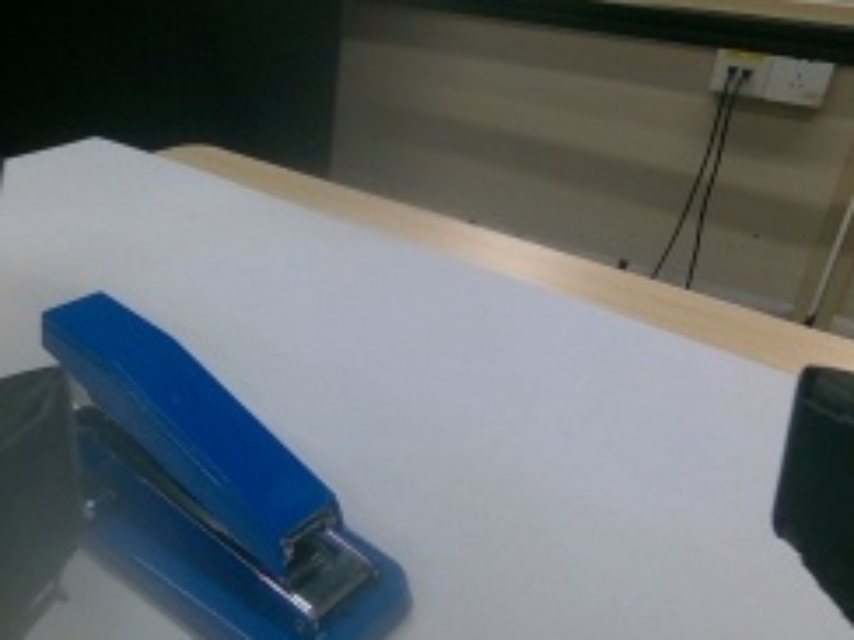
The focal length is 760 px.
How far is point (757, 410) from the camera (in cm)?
30.7
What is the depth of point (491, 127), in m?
1.549
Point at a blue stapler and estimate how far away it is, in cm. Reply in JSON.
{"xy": [218, 529], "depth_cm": 20.6}
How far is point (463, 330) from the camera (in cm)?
35.6
